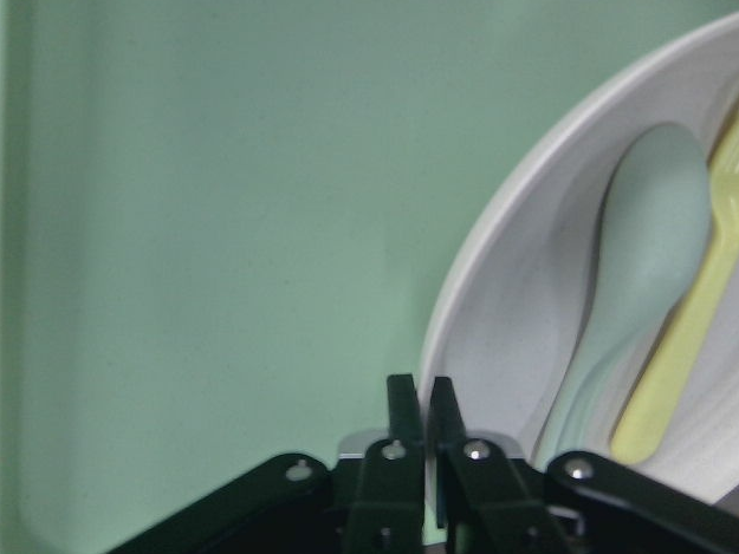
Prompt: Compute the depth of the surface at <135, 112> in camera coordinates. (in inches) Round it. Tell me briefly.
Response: About 6 inches.

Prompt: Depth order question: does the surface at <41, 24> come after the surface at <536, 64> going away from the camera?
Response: no

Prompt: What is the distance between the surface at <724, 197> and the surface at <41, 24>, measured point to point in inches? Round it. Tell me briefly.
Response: About 8 inches.

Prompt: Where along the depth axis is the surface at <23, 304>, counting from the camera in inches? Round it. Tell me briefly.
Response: I'd estimate 6 inches.

